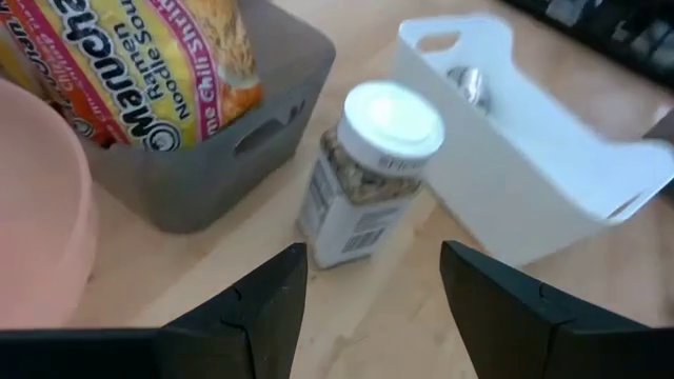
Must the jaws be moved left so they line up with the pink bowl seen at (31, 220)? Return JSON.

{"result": true}

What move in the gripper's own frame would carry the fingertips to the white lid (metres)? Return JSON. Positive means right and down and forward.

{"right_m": 0.013, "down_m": -0.037, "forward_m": 0.052}

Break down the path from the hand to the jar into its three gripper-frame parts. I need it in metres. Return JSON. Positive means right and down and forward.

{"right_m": 0.000, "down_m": -0.009, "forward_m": 0.046}

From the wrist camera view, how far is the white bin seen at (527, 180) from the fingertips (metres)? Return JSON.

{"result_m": 0.142}

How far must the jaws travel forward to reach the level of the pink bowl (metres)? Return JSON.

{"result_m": 0.059}

